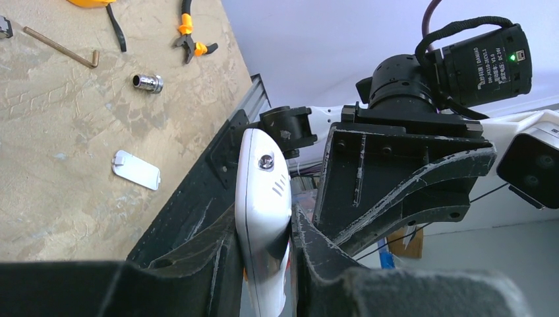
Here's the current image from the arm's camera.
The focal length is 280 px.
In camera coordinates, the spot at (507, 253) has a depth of 2.64 metres.
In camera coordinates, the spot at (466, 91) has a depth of 0.22 metres.
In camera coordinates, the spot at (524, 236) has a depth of 2.71 metres.
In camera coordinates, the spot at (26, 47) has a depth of 0.22 metres.
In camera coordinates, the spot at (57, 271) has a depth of 0.03 metres.
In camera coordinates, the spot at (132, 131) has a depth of 0.31 metres.
